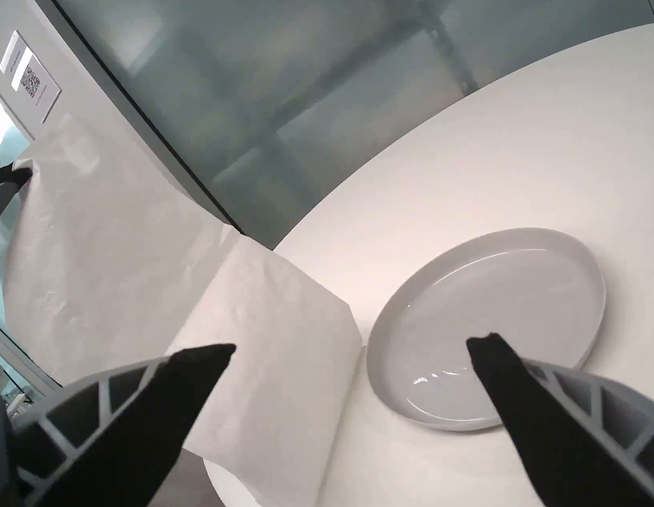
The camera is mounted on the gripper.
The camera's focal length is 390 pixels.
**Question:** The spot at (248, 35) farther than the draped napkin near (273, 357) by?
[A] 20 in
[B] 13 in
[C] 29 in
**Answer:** C

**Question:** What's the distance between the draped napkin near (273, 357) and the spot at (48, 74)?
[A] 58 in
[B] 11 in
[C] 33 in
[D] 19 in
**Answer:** A

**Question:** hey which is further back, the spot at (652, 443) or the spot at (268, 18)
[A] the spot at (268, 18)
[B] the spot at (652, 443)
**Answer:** A

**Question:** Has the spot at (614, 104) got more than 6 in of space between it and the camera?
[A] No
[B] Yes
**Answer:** B

